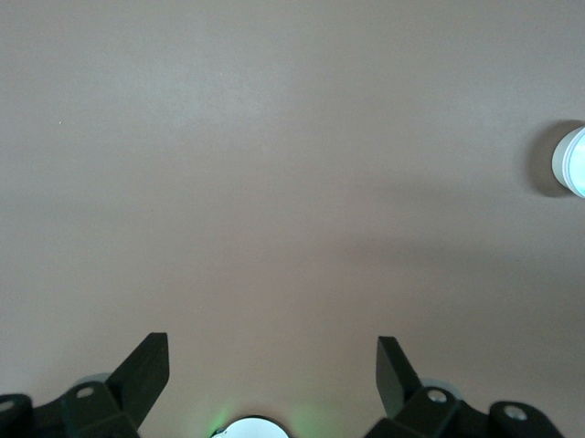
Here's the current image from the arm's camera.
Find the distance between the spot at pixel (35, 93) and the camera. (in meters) 0.575
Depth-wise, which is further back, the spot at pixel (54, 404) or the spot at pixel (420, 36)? spot at pixel (420, 36)
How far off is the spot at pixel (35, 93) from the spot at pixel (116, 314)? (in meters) 0.405
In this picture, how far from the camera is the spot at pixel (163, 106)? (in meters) 0.567
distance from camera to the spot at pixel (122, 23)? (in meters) 0.541
